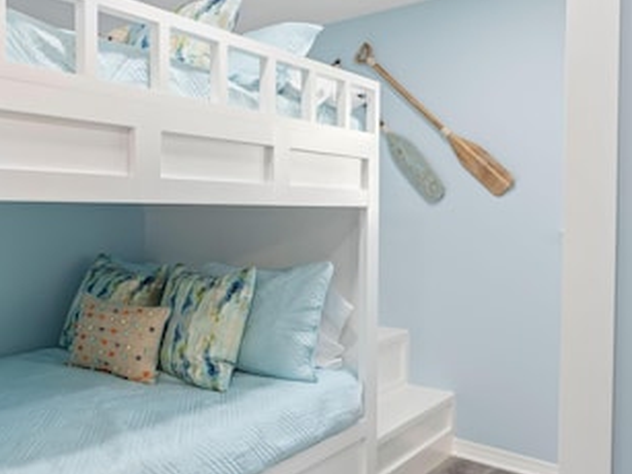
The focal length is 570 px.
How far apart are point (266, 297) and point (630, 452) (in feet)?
5.22

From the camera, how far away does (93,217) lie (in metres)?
2.87

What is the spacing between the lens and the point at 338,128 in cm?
224

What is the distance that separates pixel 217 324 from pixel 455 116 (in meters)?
1.81

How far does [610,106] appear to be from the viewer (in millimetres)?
833

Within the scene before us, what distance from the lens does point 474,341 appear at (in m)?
3.22

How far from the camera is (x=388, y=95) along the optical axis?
11.1 ft

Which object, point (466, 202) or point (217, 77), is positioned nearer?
point (217, 77)

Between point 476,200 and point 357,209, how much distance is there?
998mm

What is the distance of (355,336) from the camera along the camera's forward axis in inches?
96.6

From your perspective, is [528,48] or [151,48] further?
[528,48]

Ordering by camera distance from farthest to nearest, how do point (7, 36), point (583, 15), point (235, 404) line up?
1. point (235, 404)
2. point (7, 36)
3. point (583, 15)

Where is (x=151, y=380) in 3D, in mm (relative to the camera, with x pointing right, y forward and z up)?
(-622, 2088, -533)

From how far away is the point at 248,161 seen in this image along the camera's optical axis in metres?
1.81

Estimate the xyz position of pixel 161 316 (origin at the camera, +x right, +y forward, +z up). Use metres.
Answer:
(-0.61, 2.19, -0.31)

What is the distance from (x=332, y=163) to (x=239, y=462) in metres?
1.11

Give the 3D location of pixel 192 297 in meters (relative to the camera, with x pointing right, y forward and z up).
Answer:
(-0.51, 2.27, -0.24)

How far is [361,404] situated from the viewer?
239 centimetres

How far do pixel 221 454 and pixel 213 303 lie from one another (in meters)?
0.64

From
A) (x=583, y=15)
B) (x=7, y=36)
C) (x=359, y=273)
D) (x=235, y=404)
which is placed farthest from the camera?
(x=359, y=273)

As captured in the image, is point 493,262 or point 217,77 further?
point 493,262

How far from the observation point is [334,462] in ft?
7.36

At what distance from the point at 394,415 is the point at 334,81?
1604mm
